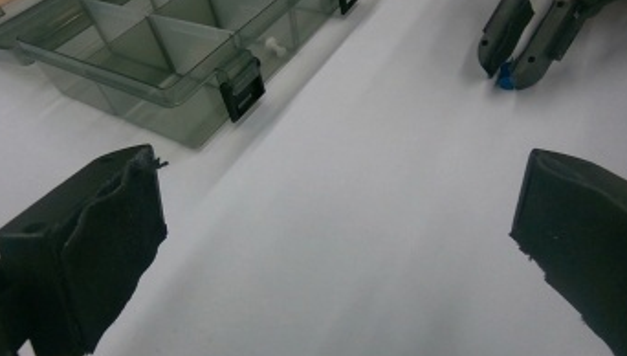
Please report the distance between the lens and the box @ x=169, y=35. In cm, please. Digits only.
22.5

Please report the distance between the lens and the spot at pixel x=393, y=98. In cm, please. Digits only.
21.9

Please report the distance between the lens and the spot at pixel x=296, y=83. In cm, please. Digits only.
23.7

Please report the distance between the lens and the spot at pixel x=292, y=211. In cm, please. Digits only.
17.8

